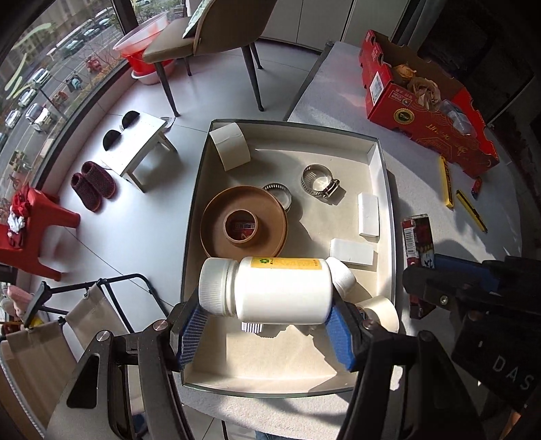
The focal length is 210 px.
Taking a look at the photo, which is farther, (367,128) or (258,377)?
(367,128)

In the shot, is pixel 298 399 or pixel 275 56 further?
pixel 275 56

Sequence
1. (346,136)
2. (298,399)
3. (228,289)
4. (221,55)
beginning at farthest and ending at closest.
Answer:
(221,55)
(346,136)
(298,399)
(228,289)

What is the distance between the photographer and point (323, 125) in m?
0.274

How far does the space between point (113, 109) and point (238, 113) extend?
0.920 m

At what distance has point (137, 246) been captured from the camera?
2.412 feet

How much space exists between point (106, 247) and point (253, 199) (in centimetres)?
89.6

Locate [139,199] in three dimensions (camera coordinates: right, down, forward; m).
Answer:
(-0.579, -0.099, 0.793)

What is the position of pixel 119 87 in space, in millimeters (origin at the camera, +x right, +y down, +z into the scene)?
(-1029, -938, 939)

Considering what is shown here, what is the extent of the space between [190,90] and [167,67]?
11.77 inches

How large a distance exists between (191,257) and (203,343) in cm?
9.4

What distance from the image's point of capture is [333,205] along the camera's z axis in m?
0.234

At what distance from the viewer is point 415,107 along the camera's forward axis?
0.723ft

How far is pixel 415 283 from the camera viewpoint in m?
0.098

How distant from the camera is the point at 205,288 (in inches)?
3.54

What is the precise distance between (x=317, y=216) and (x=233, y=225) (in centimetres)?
9.3

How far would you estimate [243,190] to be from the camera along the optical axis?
21.0cm

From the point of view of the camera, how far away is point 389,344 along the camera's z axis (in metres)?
0.059

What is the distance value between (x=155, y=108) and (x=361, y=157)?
1.193 metres

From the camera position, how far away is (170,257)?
0.735 metres

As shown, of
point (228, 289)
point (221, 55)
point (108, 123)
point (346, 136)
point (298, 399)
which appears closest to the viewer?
point (228, 289)

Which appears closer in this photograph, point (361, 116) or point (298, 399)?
point (298, 399)

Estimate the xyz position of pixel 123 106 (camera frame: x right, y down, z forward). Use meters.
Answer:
(-0.955, -0.767, 0.970)
